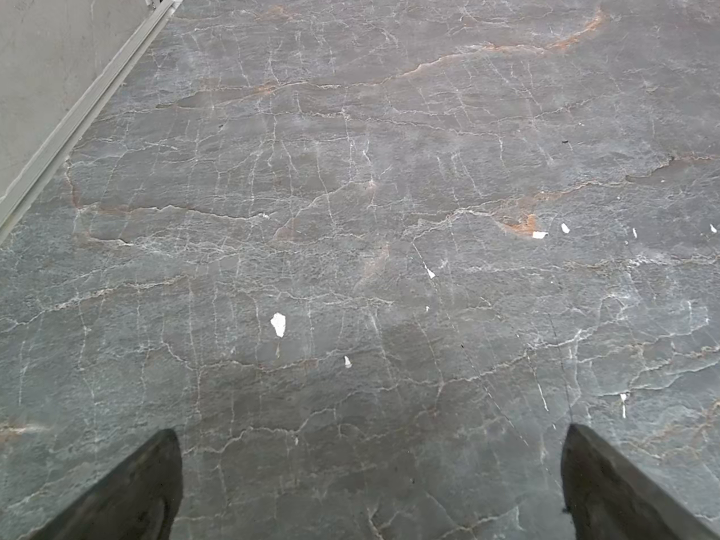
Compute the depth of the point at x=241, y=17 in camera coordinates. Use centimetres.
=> 31.1 cm
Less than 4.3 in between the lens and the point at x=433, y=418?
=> no
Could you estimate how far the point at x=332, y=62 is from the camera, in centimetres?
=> 27.0 cm
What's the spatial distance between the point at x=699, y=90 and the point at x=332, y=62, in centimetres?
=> 25.0 cm
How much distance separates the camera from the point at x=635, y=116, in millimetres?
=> 230 mm
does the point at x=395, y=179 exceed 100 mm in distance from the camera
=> yes
